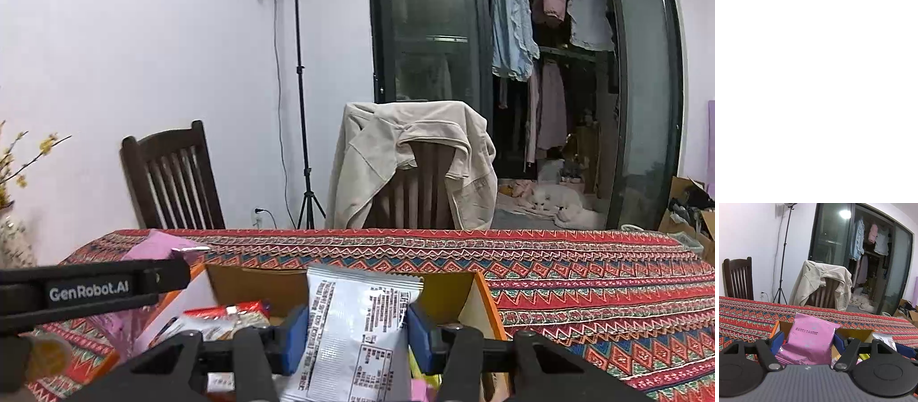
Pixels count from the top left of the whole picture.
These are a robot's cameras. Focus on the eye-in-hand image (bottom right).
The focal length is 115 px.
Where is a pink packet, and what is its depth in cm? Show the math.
Location: (809, 341)
Edges: (787, 337), (831, 347)
Apparent span = sqrt((831 - 787)^2 + (347 - 337)^2) = 45 px
Physical span: about 5.4 cm
Depth = focal length * physical span / apparent span = 115 * 5.4 / 45 = 13.8 cm
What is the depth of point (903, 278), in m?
1.90
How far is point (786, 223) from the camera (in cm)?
135.1
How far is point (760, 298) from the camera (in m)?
1.36
